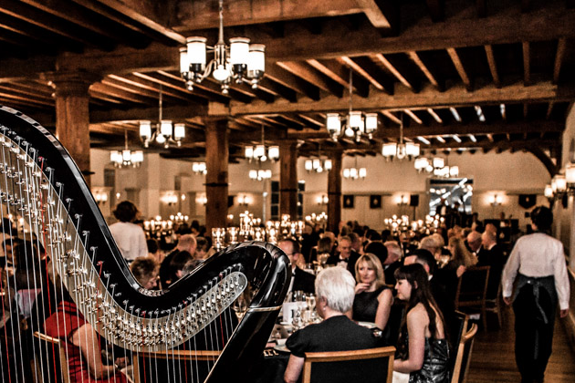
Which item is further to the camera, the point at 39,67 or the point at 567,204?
the point at 567,204

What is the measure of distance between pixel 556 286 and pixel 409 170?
52.7 ft

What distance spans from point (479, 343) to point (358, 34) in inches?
146

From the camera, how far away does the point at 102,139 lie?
641 inches

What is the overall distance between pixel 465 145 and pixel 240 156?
7.25m

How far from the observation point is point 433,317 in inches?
139

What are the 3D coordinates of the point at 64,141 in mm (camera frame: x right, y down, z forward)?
(-2362, -526, 6245)

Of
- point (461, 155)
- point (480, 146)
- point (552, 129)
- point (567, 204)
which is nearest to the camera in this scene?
point (567, 204)

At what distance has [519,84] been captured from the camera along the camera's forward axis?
8327 mm

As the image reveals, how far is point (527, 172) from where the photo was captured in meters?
19.9

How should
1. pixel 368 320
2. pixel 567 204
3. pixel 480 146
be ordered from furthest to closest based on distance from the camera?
pixel 480 146 → pixel 567 204 → pixel 368 320

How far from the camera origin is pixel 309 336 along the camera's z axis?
9.98 ft

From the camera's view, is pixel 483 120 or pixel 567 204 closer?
pixel 567 204

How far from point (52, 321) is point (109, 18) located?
327cm

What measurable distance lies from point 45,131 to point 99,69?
518 centimetres

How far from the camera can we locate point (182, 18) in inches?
201

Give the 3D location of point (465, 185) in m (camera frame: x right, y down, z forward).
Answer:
(5.97, -0.18, 20.51)

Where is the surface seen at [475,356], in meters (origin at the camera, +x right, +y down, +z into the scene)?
(1.95, 1.71, 6.22)

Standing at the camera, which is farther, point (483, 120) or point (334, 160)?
point (334, 160)

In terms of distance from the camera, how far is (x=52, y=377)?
339 centimetres

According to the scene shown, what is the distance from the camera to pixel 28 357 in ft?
17.6

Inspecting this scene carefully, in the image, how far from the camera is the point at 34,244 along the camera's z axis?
1.75 m

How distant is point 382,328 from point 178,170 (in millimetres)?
17803
